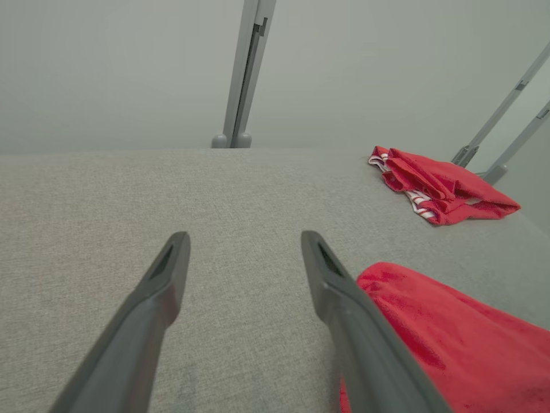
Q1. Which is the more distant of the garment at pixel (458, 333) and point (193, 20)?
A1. point (193, 20)

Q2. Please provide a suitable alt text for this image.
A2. Two gripper fingers extend over a grey textured surface on which two pieces of red fabric lie.

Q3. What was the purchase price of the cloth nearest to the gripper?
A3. Cannot be determined from the photo.

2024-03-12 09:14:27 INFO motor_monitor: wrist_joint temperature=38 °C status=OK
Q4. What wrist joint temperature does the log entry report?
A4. 38 °C

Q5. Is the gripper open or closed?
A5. The gripper is open, with a clear gap between its two fingers.

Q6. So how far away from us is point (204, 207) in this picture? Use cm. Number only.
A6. 30.9

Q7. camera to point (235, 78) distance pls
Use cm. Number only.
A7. 63.8

